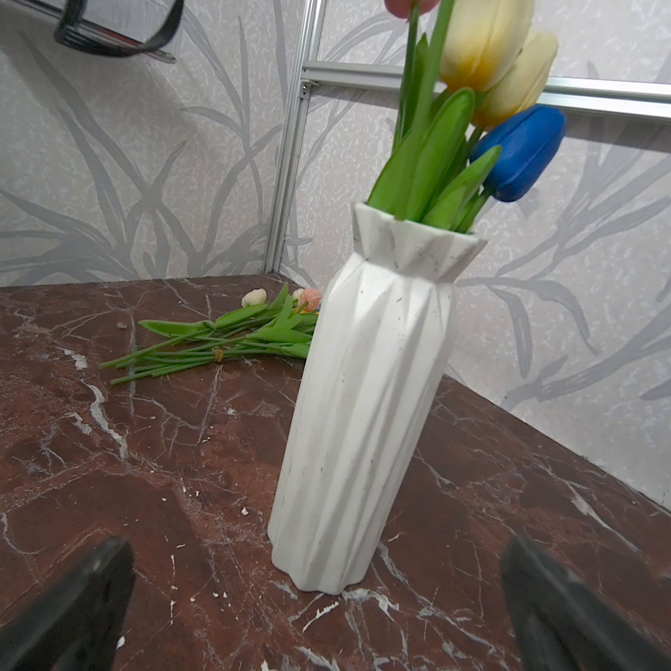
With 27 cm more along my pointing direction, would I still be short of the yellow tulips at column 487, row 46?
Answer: nope
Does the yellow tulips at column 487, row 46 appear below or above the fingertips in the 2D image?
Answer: above
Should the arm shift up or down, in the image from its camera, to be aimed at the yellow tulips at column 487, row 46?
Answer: up
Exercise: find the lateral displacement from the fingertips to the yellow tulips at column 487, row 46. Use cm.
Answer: right: 7.6 cm
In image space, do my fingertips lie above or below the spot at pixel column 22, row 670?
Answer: above
